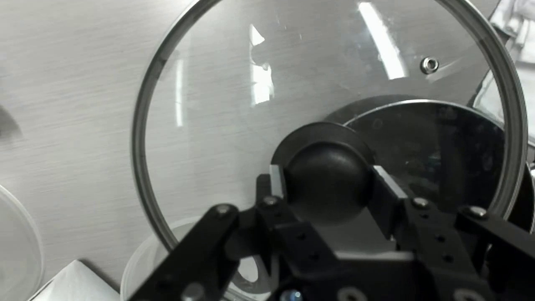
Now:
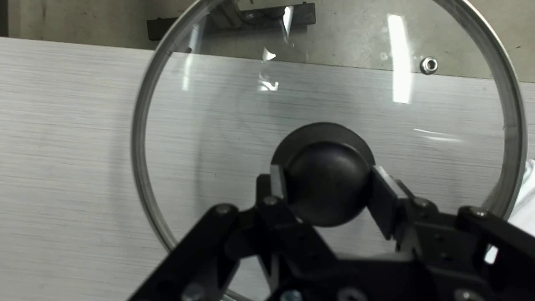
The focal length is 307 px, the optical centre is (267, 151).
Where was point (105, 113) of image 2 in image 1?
out of view
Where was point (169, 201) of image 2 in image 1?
[262, 24]
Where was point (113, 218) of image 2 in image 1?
[221, 54]
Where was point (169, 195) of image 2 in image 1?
[261, 19]
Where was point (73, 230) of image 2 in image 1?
[193, 75]
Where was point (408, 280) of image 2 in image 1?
on the gripper
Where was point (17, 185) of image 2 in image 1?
[139, 50]
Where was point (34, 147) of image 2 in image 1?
[143, 12]
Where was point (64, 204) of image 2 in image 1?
[179, 54]
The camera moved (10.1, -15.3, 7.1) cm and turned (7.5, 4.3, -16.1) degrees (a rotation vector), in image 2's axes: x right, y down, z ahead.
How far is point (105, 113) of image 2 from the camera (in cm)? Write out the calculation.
Same point in image 1: out of view, so can't triangulate
Depth by eye ≈ 30.2 cm
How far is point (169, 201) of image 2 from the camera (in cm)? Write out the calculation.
Same point in image 1: (262, 24)
Lens distortion: small
With the camera's turn undone = (262, 24) rotated by (-7.5, -4.3, 16.1) degrees = (268, 69)
Shift in y = 69 − 201 = -132 px
Pixels from centre = 69 − 151 = -82 px
Depth = (focal length × move down − pixels from centre × move ahead) ÷ shift = (307 × (-15.3) − (-82) × 7.1) ÷ (-132) = (-4697.1 − (-582.2)) ÷ (-132) = -4114.9 ÷ (-132) = 31.2 cm
